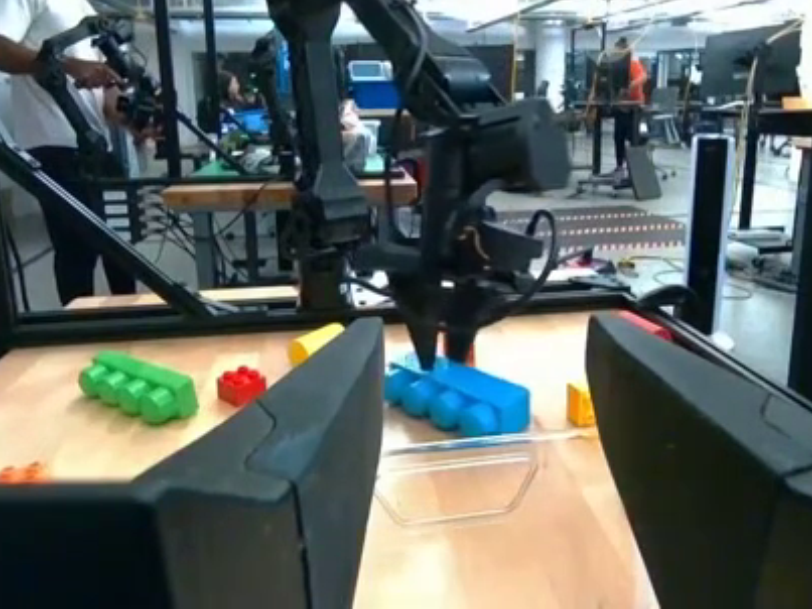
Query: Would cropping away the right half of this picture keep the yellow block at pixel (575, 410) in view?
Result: No.
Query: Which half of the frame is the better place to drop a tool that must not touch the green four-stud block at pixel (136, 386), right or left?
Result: Right.
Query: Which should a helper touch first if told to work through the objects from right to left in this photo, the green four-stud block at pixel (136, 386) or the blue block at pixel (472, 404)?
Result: The blue block.
